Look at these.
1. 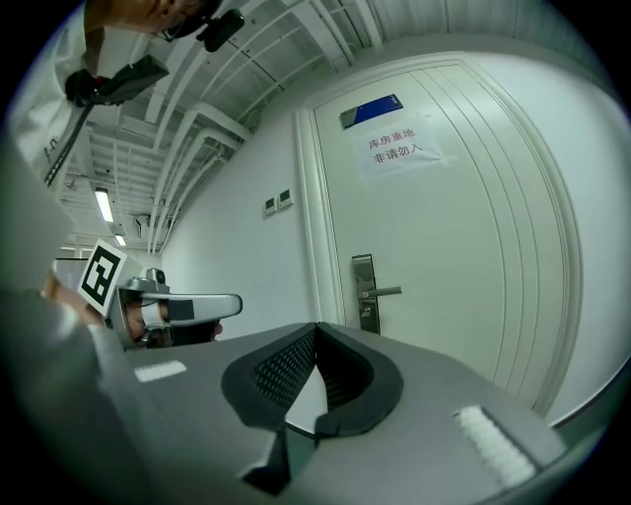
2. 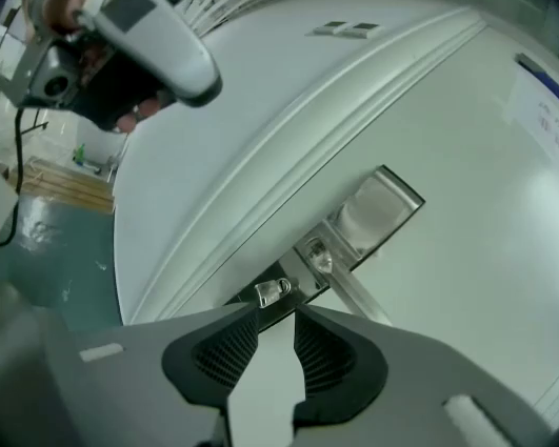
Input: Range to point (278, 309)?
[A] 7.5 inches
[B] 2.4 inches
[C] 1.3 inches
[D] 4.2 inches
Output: A
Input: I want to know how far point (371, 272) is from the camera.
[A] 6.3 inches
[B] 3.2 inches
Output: A
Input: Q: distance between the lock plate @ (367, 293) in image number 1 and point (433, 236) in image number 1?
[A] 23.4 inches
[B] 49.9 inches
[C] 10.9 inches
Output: C
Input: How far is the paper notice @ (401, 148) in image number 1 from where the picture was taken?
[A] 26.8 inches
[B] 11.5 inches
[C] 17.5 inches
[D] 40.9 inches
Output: C
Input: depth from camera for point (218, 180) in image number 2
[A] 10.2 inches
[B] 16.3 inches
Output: A
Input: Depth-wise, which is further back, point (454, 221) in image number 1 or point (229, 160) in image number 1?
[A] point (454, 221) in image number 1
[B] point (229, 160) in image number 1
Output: B
